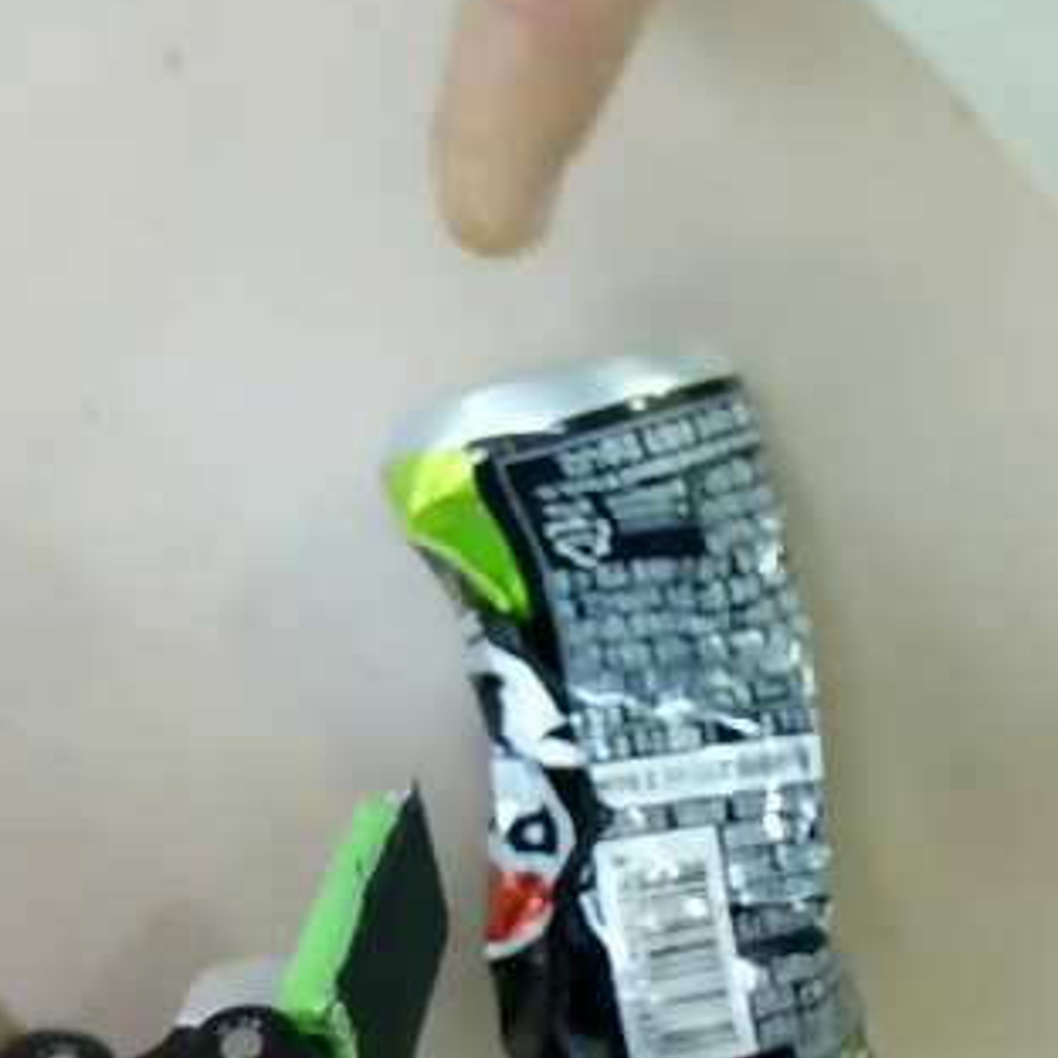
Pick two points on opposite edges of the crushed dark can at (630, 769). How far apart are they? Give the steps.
Actual size ≈ 4.7 cm
Edges: (491, 799), (820, 730)
Apparent size = √((820 − 491)² + (799 − 730)²) = 336 px
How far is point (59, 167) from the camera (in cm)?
19.4
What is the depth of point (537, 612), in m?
0.158
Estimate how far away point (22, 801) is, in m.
0.193
